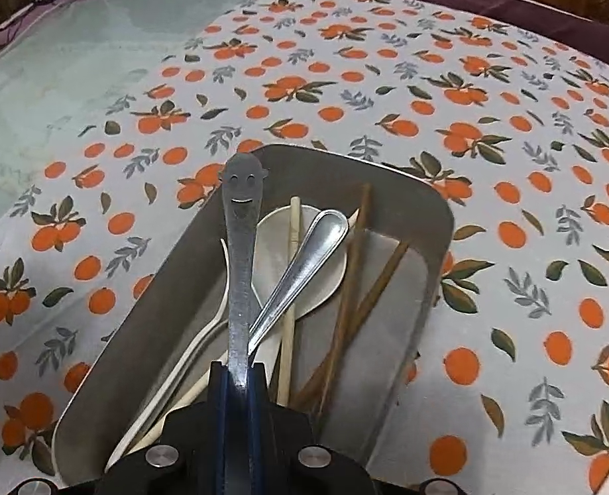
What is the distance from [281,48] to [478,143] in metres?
0.237

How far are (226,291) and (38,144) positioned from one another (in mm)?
308

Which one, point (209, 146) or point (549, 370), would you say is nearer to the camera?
point (549, 370)

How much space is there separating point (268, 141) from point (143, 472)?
28.0 centimetres

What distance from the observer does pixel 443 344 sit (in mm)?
213

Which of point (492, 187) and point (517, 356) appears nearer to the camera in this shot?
point (517, 356)

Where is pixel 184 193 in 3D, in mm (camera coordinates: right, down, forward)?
(-87, -41, 289)

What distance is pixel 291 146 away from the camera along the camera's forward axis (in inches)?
9.06

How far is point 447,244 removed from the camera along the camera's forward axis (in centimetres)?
19.2

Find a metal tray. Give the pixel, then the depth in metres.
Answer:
(435, 220), 0.212 metres

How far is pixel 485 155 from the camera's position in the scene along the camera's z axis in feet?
0.982

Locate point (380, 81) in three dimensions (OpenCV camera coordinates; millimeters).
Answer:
(77, -158, 363)

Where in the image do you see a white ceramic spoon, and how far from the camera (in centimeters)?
(279, 234), 22.6 centimeters

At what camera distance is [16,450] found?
17.6 centimetres

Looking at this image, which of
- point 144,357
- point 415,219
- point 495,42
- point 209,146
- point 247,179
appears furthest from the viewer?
point 495,42

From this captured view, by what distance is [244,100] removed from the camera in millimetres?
356

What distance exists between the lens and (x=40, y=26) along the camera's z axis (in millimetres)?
636

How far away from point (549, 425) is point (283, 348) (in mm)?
156

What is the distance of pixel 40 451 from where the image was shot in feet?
0.583

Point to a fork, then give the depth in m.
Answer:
(305, 260), 0.206 m
